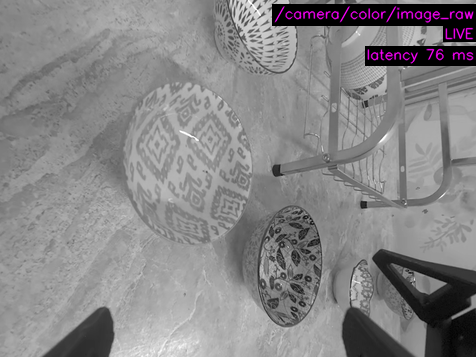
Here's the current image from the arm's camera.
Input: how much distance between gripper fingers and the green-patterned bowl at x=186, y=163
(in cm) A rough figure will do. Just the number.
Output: 16
